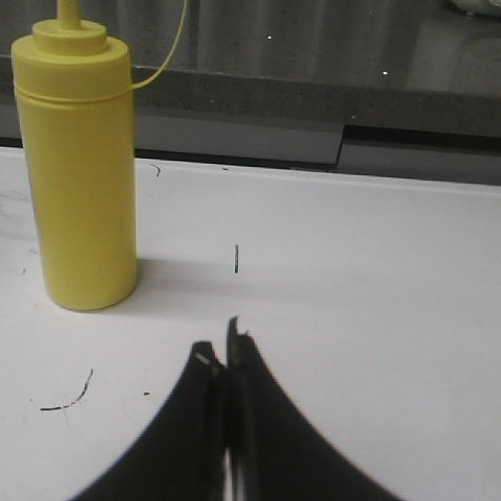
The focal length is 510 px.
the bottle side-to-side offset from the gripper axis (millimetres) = 78 left
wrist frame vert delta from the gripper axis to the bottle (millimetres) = 5 up
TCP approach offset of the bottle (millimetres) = 179
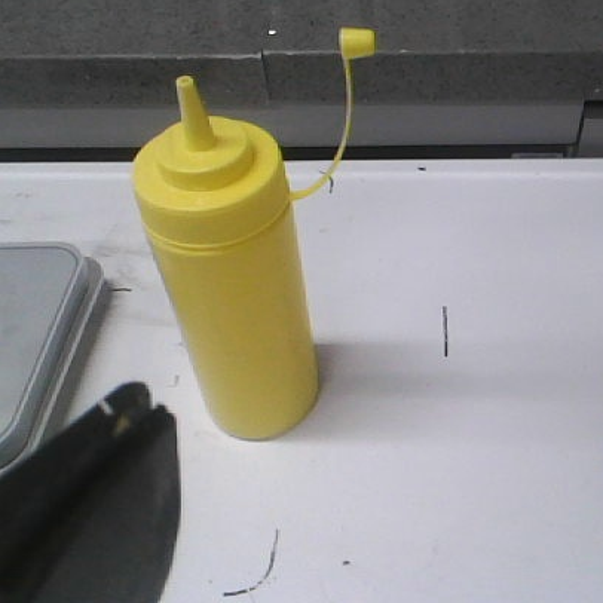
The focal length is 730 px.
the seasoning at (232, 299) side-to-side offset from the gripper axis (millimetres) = 64 left
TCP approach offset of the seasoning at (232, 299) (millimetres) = 182
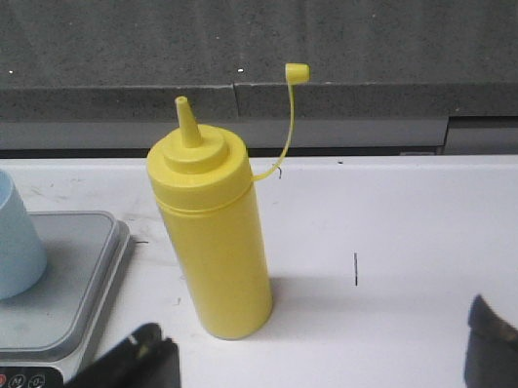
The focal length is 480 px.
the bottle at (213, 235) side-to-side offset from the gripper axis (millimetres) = 64 left
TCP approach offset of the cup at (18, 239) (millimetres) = 228
